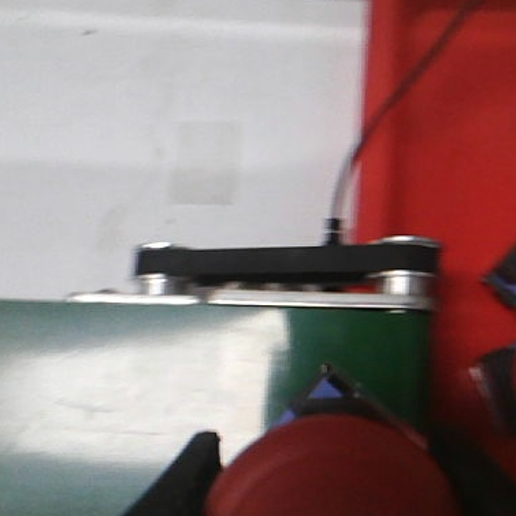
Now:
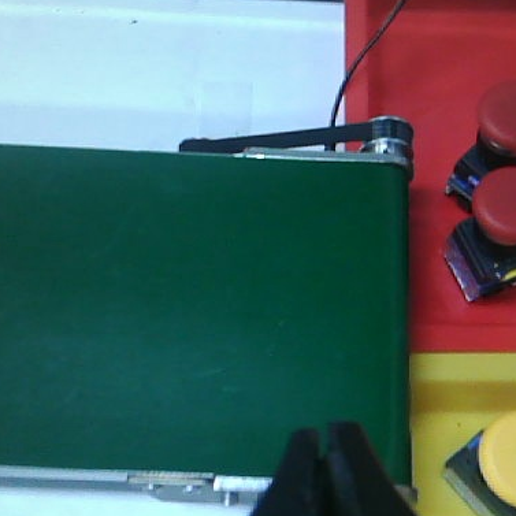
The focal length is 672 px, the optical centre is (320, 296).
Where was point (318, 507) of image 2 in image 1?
on the gripper
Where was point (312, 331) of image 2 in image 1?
out of view
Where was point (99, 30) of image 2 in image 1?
[45, 45]
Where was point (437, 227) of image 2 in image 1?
[472, 331]
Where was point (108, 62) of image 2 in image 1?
[58, 92]
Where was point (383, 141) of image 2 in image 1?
[402, 274]
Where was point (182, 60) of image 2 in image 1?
[151, 89]
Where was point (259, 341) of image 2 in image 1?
out of view
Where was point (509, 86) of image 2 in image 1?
out of view
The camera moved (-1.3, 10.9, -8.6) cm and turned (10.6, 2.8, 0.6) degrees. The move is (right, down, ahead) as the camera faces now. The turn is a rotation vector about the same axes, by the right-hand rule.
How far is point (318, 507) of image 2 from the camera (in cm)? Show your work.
Match in image 1: it moves with the camera, so can't triangulate
Depth by eye ≈ 8.7 cm
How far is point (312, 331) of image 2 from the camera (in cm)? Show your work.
Match in image 1: out of view, so can't triangulate
Depth by eye ≈ 28.5 cm
